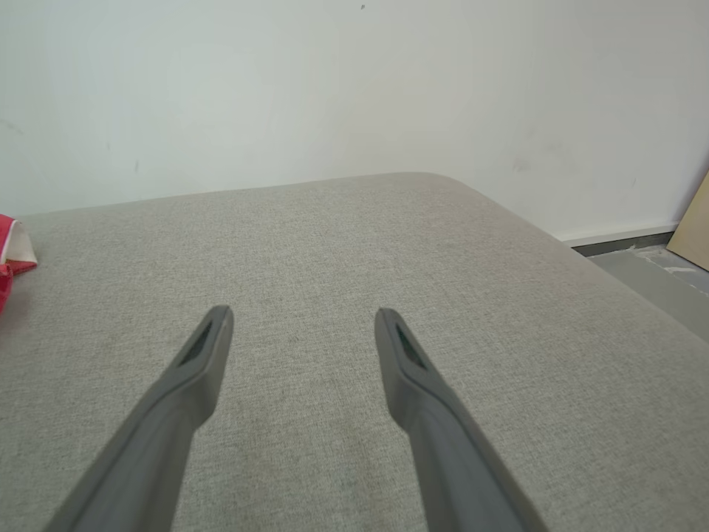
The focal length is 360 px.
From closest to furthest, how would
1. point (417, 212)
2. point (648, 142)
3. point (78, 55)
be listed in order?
point (417, 212) < point (78, 55) < point (648, 142)

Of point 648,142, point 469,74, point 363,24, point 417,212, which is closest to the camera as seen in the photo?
point 417,212

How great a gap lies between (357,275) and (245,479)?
0.511 ft

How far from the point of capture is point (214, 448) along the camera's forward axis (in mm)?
164

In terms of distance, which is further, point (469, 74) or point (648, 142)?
point (648, 142)

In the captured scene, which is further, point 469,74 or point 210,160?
point 469,74

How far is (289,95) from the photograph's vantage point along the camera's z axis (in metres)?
0.554

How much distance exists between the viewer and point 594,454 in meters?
0.182

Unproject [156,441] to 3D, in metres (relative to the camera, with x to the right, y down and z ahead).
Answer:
(-0.036, 0.032, 0.061)

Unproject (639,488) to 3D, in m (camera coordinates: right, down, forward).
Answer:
(0.127, 0.099, 0.172)

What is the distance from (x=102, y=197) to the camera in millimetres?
538

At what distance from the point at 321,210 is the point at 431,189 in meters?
0.156

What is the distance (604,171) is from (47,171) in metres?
1.091

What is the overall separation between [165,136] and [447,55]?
468mm

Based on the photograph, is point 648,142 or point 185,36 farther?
point 648,142

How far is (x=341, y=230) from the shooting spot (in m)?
0.332

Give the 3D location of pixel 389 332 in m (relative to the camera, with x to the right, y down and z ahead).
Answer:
(0.009, 0.017, 0.097)

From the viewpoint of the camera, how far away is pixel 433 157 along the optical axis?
0.705m

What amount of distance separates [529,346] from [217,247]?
23.7 centimetres

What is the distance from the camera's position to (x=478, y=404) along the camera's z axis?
196 mm

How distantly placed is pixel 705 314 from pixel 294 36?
1024mm

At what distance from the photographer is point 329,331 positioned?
0.740 feet

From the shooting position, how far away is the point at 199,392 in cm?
7.6
